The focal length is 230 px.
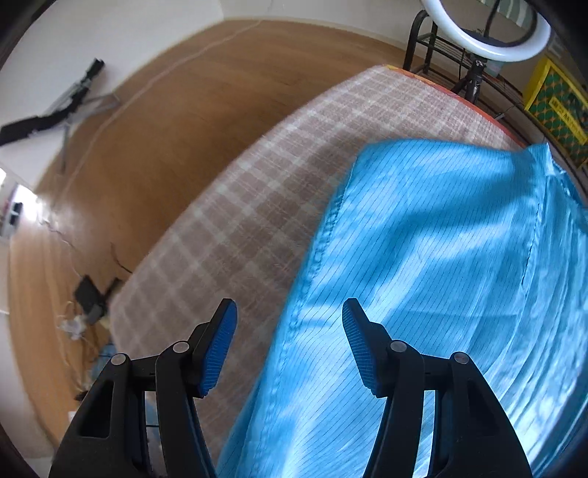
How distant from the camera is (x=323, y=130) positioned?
254 mm

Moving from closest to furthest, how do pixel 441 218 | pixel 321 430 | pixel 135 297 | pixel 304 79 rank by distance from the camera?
pixel 321 430, pixel 441 218, pixel 135 297, pixel 304 79

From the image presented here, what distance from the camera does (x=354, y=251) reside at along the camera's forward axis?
179mm

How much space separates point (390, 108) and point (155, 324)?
0.414 metres

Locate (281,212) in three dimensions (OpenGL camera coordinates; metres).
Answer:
(-0.009, 0.033, -0.229)

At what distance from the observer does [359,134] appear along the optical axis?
0.804 feet

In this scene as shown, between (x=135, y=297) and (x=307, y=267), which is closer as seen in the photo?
(x=307, y=267)

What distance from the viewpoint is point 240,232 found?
231mm

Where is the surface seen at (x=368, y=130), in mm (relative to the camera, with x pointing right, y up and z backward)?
(98, 142, -245)

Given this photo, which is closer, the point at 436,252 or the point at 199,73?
the point at 436,252

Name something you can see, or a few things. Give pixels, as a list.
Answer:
- ring light (484, 33)
- yellow box (554, 103)

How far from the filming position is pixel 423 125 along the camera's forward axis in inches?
9.33

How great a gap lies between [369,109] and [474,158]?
0.155 metres

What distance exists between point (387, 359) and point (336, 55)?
1198 millimetres

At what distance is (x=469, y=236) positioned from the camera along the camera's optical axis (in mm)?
164

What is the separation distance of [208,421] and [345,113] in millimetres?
404

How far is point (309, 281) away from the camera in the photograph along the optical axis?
0.177m

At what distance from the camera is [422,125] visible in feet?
0.777
